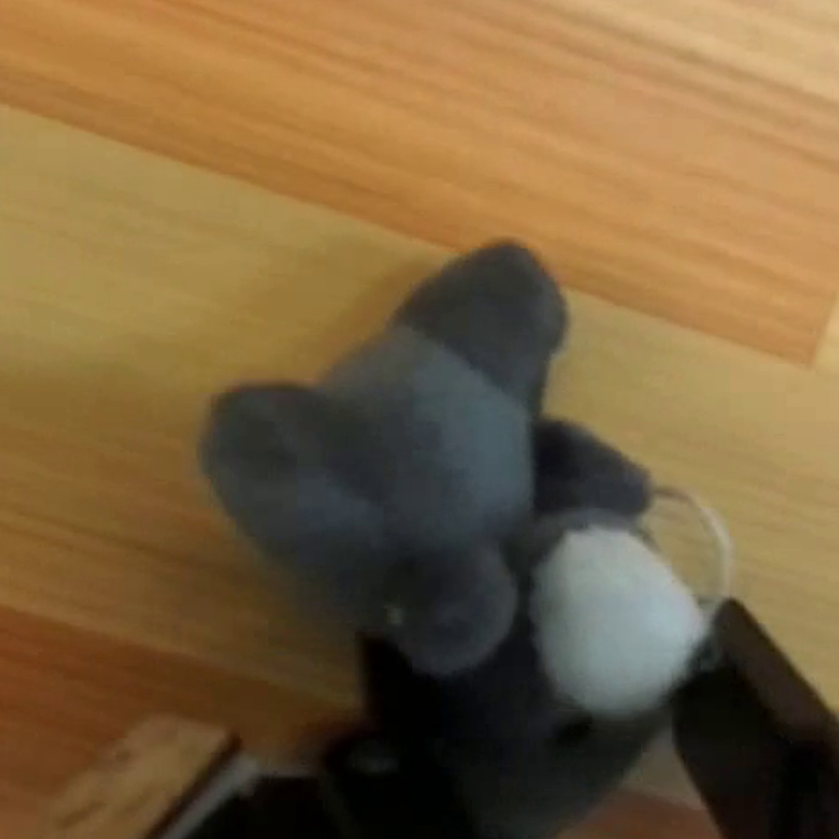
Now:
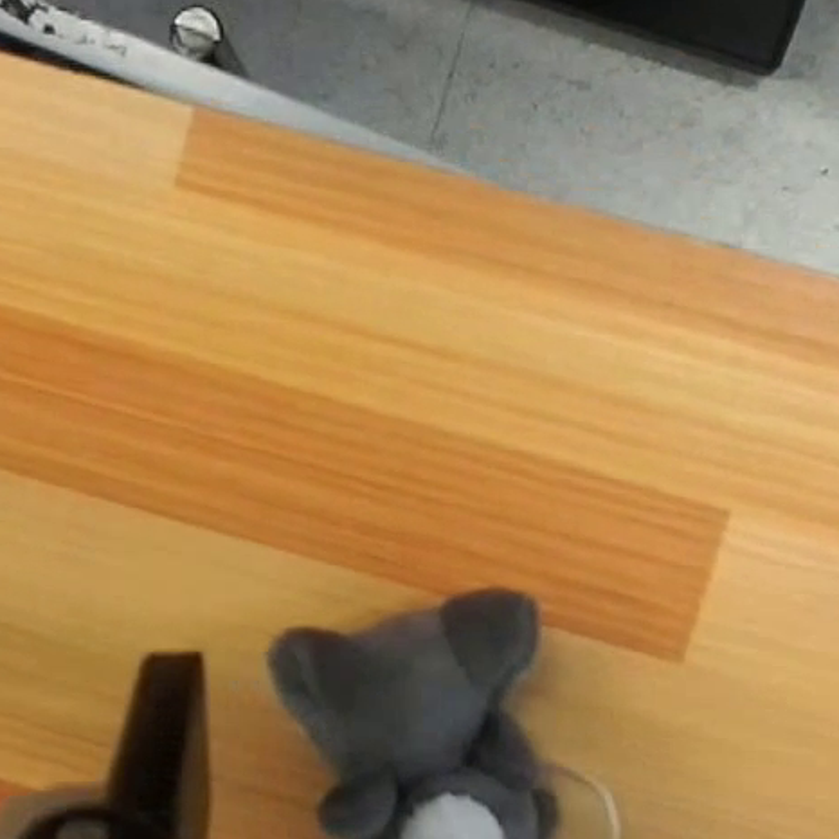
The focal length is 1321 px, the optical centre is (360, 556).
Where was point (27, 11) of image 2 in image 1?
out of view
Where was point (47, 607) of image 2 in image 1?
out of view
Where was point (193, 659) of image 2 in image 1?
on the gripper
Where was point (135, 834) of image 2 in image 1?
on the gripper
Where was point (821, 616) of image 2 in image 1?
out of view
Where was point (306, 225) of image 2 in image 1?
out of view
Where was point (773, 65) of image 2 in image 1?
out of view
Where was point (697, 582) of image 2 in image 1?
out of view
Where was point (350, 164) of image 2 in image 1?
out of view
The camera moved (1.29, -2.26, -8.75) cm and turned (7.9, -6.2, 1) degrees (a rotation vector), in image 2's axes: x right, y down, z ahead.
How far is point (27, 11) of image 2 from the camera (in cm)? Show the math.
Match in image 1: out of view, so can't triangulate
Depth ≈ 28.4 cm
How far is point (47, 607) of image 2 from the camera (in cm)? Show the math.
Match in image 1: out of view, so can't triangulate
Depth ≈ 25.6 cm
